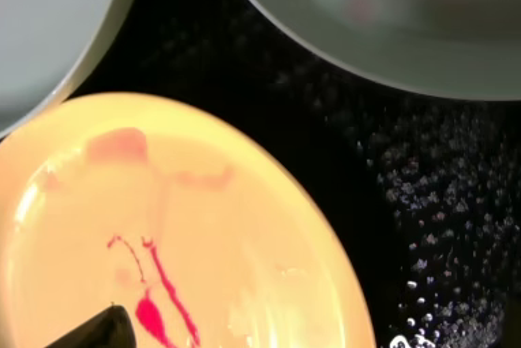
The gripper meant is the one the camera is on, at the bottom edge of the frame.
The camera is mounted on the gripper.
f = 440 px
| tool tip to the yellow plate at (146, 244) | 0.10 m |
